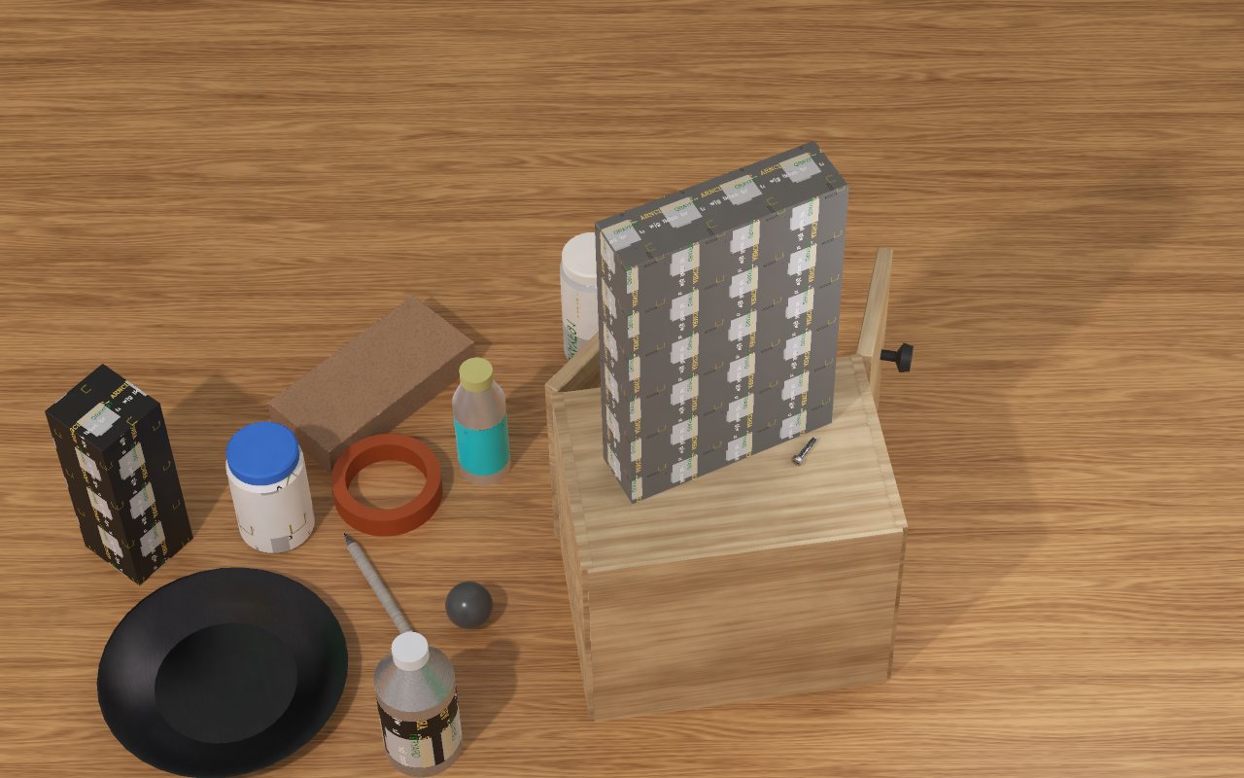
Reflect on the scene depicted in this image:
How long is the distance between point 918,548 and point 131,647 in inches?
28.09

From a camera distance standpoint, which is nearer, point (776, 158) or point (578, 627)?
point (776, 158)

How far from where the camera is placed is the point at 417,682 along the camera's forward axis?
6.982 feet

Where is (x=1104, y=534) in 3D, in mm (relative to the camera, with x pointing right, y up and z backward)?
(442, -133, -2365)

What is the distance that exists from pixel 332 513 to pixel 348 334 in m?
0.220

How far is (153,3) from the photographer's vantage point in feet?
9.333

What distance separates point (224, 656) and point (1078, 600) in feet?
2.509

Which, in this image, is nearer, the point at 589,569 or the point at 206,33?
the point at 589,569

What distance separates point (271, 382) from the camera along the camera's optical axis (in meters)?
2.497

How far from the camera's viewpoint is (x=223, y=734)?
88.23 inches

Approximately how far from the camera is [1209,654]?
2.280 m

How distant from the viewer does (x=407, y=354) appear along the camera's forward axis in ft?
8.102

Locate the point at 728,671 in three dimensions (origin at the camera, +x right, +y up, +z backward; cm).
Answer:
(9.1, -24.2, -221.7)

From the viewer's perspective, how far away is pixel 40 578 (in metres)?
2.355

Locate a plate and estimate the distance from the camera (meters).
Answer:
(223, 672), 2.282 meters

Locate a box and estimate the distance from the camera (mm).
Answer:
(372, 381), 2449 mm

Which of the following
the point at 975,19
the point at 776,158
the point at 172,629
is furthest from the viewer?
the point at 975,19

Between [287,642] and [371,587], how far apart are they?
0.092 meters

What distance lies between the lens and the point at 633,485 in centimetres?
209.8
